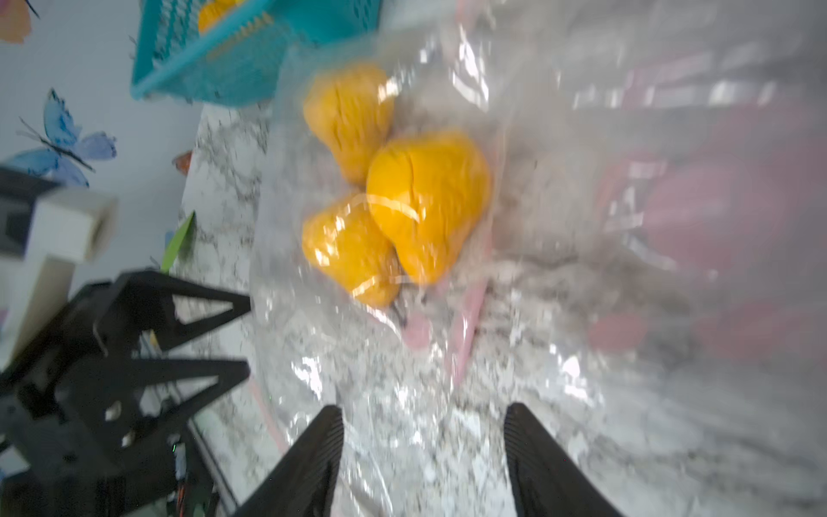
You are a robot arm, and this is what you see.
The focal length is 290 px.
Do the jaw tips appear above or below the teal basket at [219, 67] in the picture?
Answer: below
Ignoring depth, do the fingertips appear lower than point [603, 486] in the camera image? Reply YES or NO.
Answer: NO
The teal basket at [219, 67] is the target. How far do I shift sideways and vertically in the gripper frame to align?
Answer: left: 7.5 inches; up: 4.6 inches
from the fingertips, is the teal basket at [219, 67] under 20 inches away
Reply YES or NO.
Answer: YES
